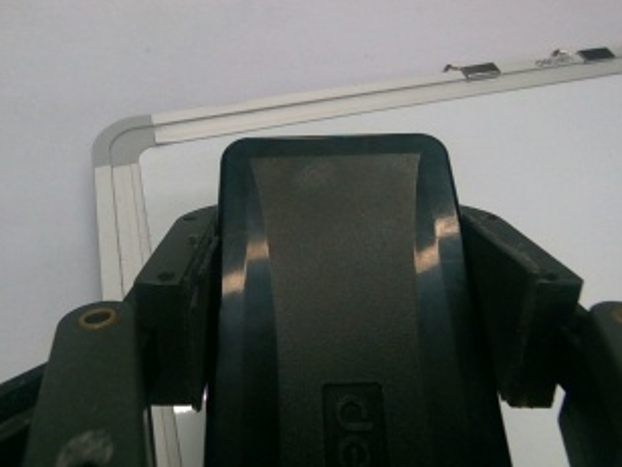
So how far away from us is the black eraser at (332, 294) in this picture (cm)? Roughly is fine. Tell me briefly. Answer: Seen from the camera, the black eraser at (332, 294) lies at a depth of 8 cm.
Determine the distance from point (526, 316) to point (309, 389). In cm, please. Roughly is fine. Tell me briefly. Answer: The segment joining point (526, 316) and point (309, 389) has a length of 4 cm.
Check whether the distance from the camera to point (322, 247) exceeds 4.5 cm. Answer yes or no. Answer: Yes.
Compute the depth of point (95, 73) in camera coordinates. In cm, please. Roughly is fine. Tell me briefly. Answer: Seen from the camera, point (95, 73) lies at a depth of 21 cm.
